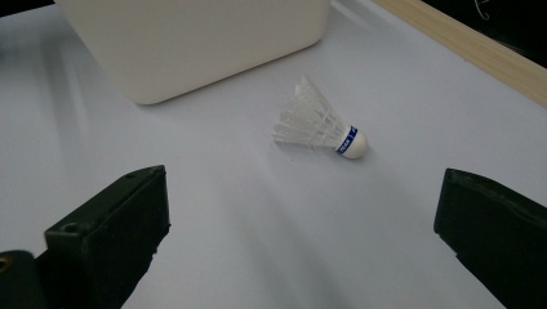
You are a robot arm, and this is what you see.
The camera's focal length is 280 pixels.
the wooden strip located at <471, 44> observed depth = 0.371 metres
depth at the spot at pixel <259, 286> = 0.193 metres
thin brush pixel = no thin brush in this image
